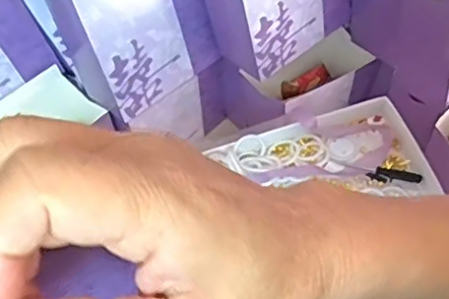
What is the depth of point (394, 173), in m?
0.58
